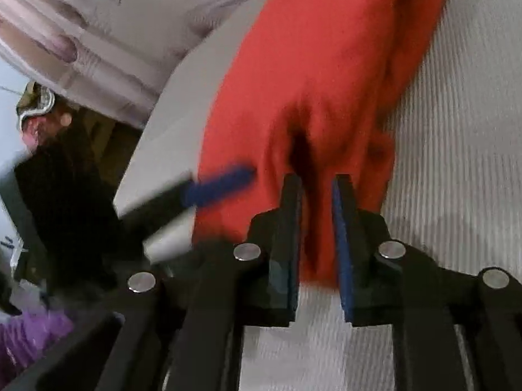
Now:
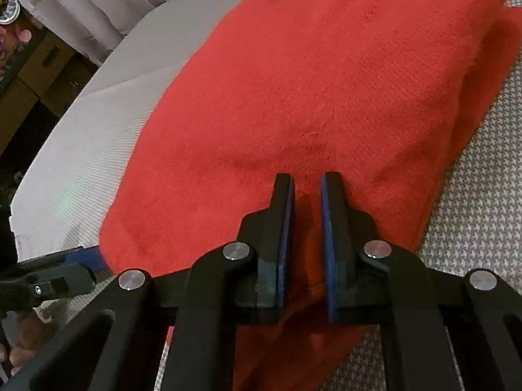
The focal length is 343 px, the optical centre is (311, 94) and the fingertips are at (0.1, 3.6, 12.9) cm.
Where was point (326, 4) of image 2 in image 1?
[306, 14]
